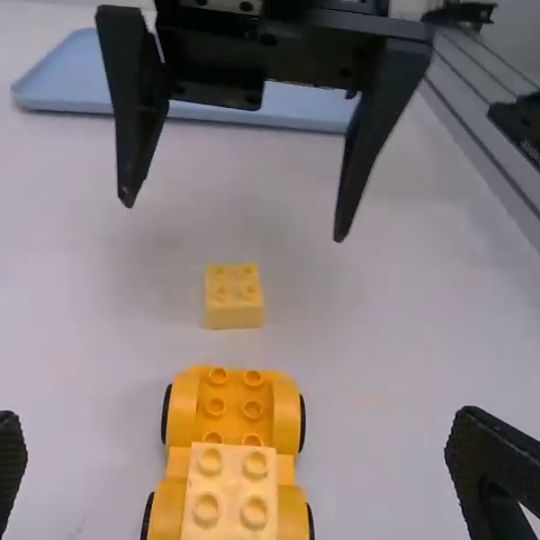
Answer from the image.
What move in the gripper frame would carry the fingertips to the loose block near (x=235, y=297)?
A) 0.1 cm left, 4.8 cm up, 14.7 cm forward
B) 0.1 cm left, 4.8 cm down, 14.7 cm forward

B)

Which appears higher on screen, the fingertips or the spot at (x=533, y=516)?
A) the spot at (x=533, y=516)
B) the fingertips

B)

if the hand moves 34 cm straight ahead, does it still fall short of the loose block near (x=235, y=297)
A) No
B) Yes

A)

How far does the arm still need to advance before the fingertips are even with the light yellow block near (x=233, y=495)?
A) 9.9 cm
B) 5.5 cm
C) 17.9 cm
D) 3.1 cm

D)

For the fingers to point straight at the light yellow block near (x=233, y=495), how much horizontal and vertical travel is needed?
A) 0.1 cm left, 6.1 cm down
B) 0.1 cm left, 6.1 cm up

A)

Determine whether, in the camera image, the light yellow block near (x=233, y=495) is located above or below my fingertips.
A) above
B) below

B)

